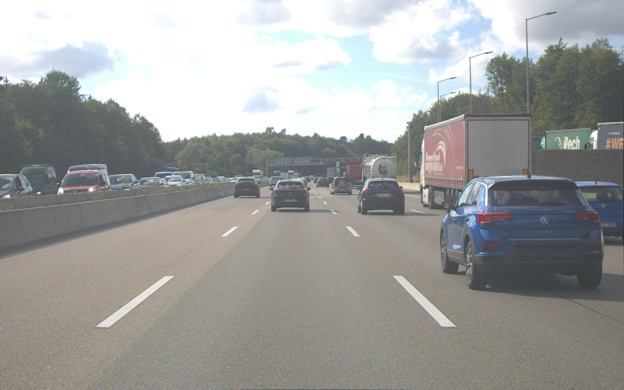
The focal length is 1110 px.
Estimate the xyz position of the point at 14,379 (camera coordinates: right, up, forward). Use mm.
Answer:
(-2250, -1426, 8494)

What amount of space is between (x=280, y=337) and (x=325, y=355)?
116cm

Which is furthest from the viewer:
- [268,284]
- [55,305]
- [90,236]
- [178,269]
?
[90,236]

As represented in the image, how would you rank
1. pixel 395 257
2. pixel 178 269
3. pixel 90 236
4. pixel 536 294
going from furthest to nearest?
pixel 90 236 > pixel 395 257 > pixel 178 269 > pixel 536 294

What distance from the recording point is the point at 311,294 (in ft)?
46.9

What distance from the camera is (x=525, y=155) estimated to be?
4147 cm

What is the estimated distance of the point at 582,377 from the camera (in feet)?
28.1

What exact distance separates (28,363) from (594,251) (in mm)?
7064

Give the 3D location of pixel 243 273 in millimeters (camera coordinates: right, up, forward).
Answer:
(-1058, -1305, 17839)

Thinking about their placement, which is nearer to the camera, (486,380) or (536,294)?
(486,380)

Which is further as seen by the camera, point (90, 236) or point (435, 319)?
point (90, 236)

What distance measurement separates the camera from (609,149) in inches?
2611

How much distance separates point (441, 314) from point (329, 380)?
4146 millimetres

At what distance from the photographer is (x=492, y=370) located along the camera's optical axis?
29.1ft

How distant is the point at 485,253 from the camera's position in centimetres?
1352

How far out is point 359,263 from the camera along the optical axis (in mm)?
19790

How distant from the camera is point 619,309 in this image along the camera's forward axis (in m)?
13.0

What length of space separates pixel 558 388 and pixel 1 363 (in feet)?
14.7

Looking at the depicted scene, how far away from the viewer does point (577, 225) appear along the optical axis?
43.1 ft

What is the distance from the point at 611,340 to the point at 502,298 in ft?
10.6

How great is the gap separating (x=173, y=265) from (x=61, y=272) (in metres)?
1.99

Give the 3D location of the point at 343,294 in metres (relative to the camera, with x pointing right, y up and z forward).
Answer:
(0.44, -1.35, 14.54)

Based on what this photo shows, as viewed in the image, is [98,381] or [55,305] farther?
[55,305]
